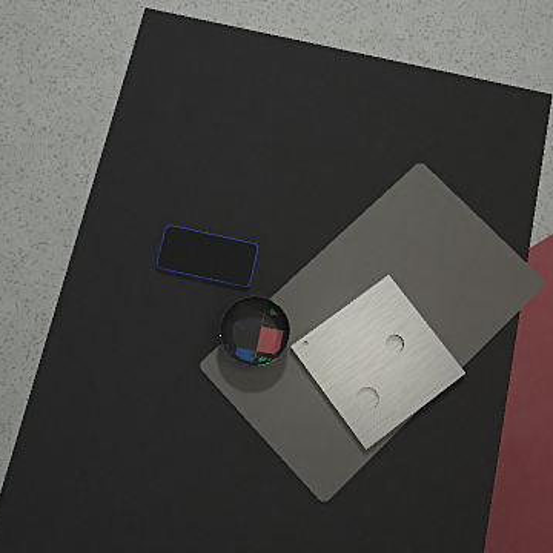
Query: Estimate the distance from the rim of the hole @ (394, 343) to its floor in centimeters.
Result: ~0.9 centimetres
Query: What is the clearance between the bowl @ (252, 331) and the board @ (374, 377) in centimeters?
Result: ~1.4 centimetres
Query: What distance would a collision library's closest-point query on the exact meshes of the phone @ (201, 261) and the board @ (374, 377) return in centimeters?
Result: ~11.5 centimetres
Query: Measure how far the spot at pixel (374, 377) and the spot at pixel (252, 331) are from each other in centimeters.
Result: ~19.9 centimetres
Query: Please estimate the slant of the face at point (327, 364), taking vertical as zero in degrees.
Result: ~90 degrees
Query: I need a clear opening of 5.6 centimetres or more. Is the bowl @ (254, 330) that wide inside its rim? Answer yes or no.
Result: Yes
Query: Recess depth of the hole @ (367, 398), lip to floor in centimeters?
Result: ~0.5 centimetres
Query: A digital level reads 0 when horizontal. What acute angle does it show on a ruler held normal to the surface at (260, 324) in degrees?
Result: ~90 degrees
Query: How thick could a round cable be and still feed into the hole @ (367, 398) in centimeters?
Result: ~3.4 centimetres
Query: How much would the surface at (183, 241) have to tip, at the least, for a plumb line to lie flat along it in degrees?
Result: ~90 degrees
